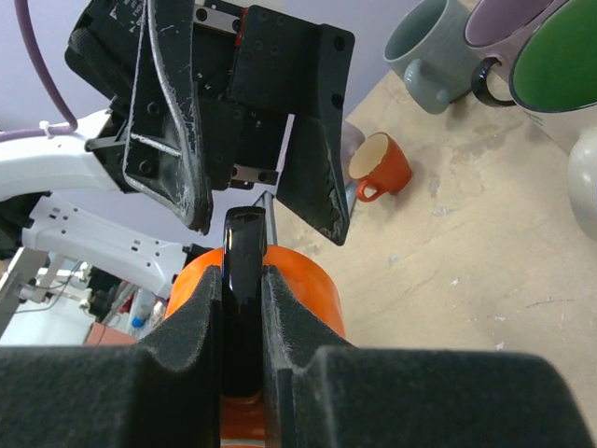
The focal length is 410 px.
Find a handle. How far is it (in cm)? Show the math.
Pixel: (428, 92)
Opposite edges: (407, 67), (444, 109)
Apparent size = √((444 - 407)² + (109 - 67)²) = 56 px
True size ≈ 6.5 cm
Distance = focal length · true size / apparent size = 410 · 6.5 / 56 = 47.6 cm
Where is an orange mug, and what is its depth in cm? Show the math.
Pixel: (379, 168)
Opposite edges: (367, 139), (387, 193)
Apparent size = √((387 - 367)² + (193 - 139)²) = 58 px
True size ≈ 6.8 cm
Distance = focal length · true size / apparent size = 410 · 6.8 / 58 = 48.1 cm
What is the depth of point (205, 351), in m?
0.07
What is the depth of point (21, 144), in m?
0.39
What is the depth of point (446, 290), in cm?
36.3
